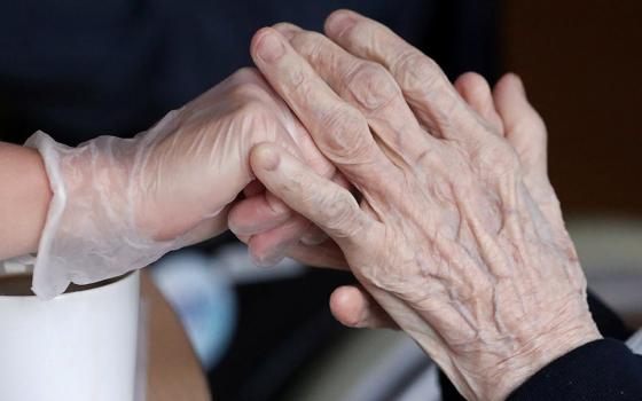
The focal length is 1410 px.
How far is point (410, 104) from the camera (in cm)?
77.0
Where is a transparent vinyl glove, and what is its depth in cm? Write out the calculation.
Pixel: (158, 183)
Edges: (37, 257), (289, 110)
Size in pixels = √((289 - 37)² + (257 - 110)²) = 292 px
Actual size ≈ 14.5 cm
Depth = focal length × actual size / size in pixels = 1410 × 14.5 / 292 = 70.0 cm
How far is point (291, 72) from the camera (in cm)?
73.0
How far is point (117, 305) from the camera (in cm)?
64.6
